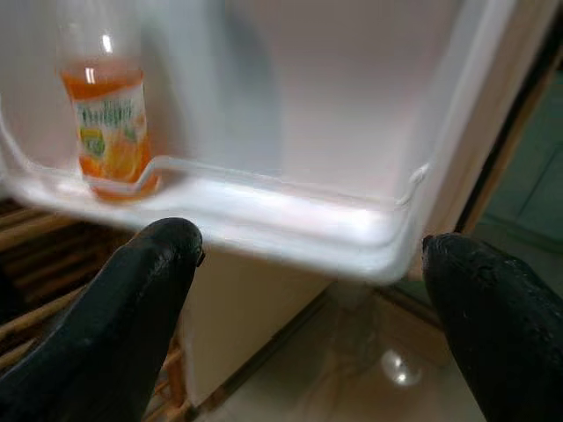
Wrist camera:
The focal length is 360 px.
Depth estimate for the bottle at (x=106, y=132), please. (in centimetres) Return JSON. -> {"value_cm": 23.1}
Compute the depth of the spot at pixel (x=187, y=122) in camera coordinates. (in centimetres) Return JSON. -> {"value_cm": 27.3}
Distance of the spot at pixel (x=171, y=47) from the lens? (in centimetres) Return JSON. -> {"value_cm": 24.5}
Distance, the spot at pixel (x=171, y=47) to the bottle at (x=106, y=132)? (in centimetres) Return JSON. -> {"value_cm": 7.4}
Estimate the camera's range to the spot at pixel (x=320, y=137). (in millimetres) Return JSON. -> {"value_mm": 247}
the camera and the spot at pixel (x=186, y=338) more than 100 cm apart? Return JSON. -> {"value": false}
